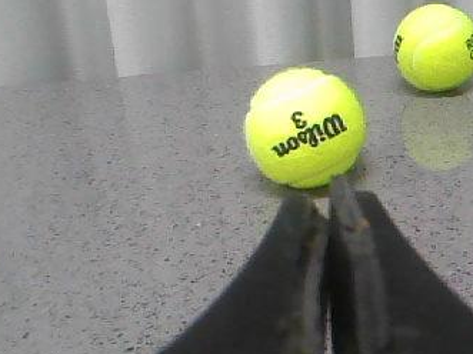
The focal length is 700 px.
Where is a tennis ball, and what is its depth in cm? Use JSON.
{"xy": [306, 117], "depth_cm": 37.2}
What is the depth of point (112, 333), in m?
0.29
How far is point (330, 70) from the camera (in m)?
0.64
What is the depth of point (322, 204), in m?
0.37
